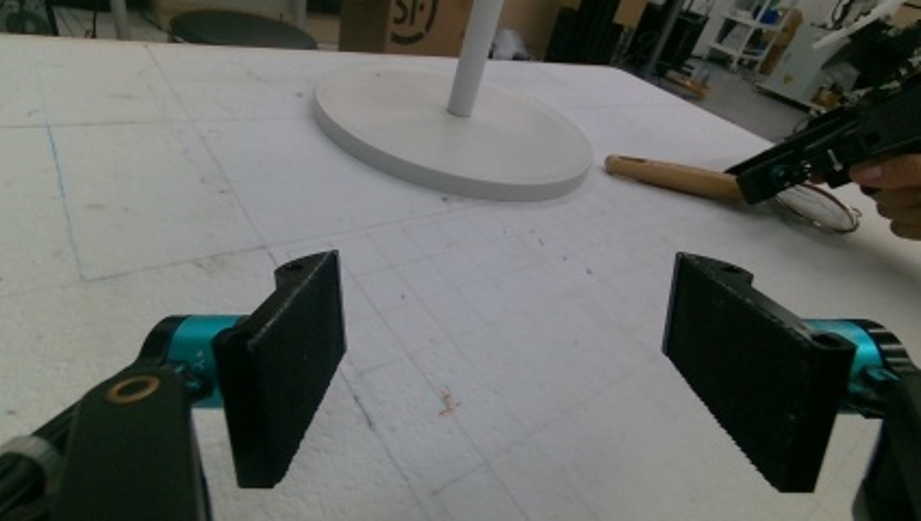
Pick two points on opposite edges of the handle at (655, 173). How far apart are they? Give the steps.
Real size ≈ 10.7 cm
Edges: (607, 165), (740, 189)
Size in the image = √((740 - 607)² + (189 - 165)²) = 135 px
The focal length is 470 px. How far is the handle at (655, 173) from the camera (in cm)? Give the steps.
Depth = focal length × real size / size in the image = 470 × 10.7 / 135 = 37.3 cm
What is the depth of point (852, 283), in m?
0.323
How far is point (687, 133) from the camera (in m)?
0.524
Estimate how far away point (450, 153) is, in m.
0.300
